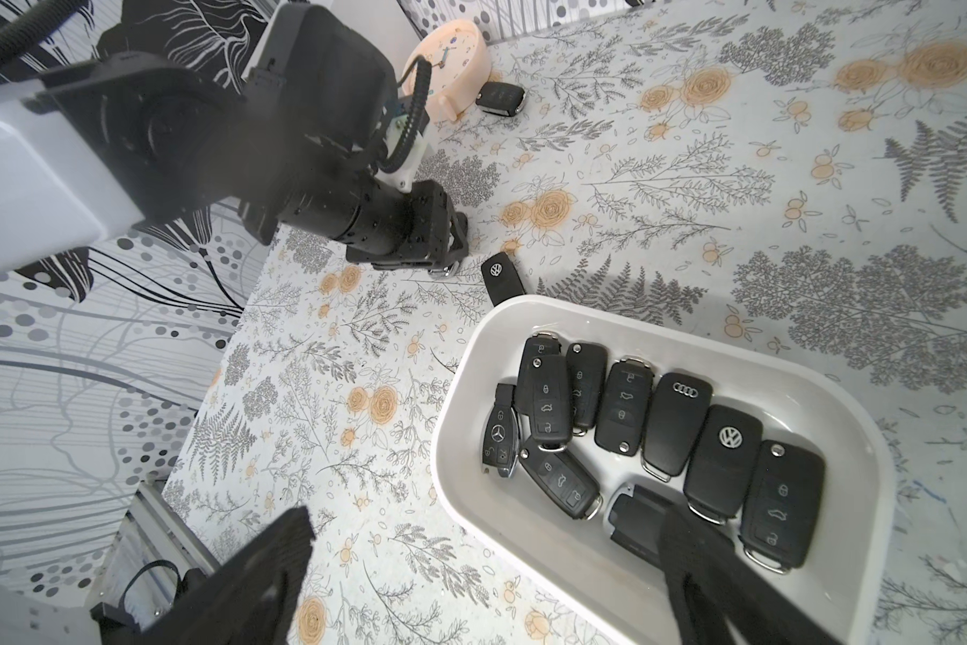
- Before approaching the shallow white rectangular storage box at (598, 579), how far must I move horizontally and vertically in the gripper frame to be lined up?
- It's 7.7 centimeters to the right and 16.5 centimeters down in the gripper's frame.
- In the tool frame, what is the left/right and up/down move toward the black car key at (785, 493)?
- To line the gripper up with the black car key at (785, 493) in its own frame, it should move 17.8 centimeters to the right and 9.3 centimeters down.
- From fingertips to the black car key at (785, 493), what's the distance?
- It measures 22.0 centimeters.
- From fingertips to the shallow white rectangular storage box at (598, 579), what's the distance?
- It measures 20.1 centimeters.
